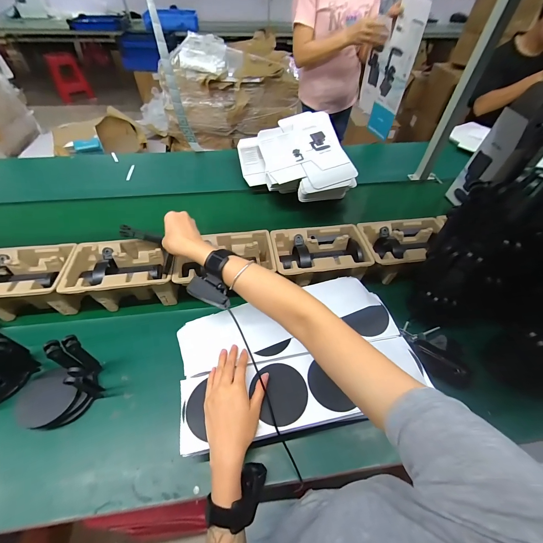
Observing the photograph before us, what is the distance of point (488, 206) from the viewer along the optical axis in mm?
405

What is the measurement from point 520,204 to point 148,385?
684 millimetres

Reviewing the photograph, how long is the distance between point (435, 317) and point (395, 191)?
0.86 meters

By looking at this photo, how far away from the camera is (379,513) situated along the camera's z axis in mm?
226

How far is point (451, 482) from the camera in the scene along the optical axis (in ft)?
0.62

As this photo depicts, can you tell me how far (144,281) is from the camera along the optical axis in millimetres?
548

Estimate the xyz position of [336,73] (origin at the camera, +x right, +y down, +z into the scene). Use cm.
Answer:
(30.3, -92.2, 120.8)

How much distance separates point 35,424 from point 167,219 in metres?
0.41

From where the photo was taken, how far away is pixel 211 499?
1.134 ft

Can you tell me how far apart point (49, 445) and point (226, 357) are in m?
0.34

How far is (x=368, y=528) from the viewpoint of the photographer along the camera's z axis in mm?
224

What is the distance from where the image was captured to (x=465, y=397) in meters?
0.53

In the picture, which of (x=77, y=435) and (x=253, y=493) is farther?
(x=77, y=435)

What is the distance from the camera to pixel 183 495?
0.41 meters

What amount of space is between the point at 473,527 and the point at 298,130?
1064 mm

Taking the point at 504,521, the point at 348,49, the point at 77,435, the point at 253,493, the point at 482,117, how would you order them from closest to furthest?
the point at 504,521, the point at 253,493, the point at 77,435, the point at 348,49, the point at 482,117

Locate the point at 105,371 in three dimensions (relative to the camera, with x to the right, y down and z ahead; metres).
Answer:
(-0.337, 0.203, 0.525)

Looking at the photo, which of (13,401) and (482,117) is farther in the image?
(482,117)

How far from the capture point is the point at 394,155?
120.7 centimetres

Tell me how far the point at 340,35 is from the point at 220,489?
1497mm

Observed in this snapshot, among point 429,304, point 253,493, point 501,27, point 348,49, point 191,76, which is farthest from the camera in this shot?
point 191,76

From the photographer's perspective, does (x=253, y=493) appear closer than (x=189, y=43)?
Yes

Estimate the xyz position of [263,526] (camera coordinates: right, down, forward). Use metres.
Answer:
(-0.014, 0.483, 0.491)
